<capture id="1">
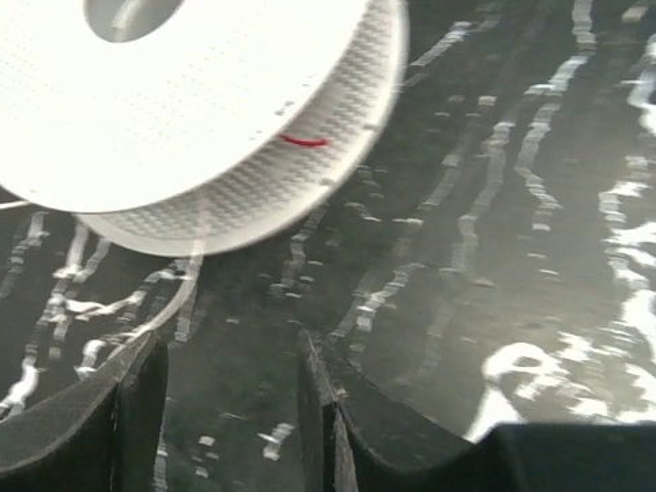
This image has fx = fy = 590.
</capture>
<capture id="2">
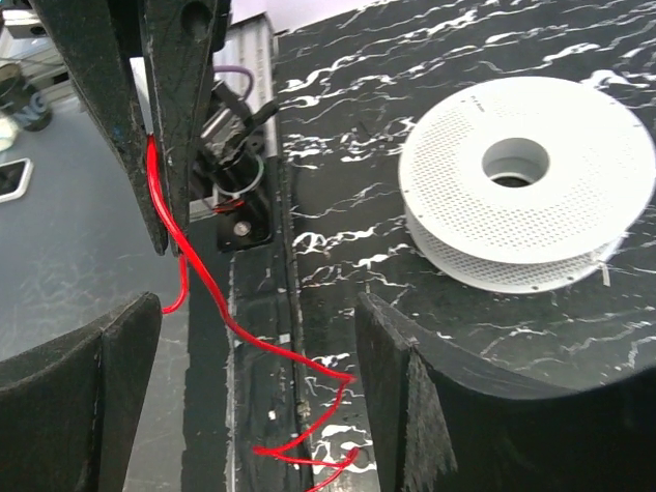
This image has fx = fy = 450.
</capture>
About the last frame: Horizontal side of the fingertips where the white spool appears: right
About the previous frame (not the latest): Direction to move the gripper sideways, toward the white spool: left.
